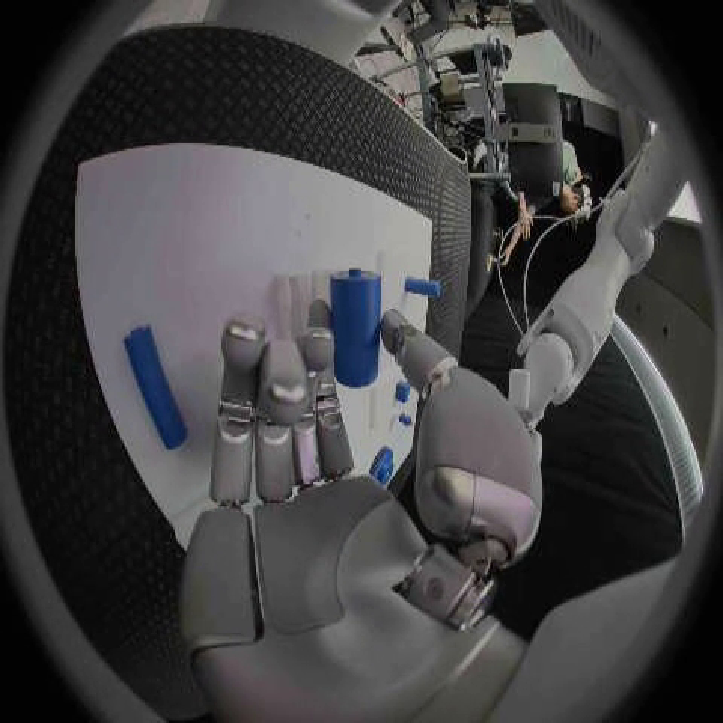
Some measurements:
### How big is the depth gap between the point at <422, 196> and the point at <261, 256>? Report lengths in mm. No need to be exact.
About 144 mm

### Find the distance between the point at <186, 258> and the camera. Report lengths in mm. No need to be exact.
About 77 mm

### What's the camera's distance to the point at <300, 207>? Report lengths in mm. No need to be exact.
About 122 mm

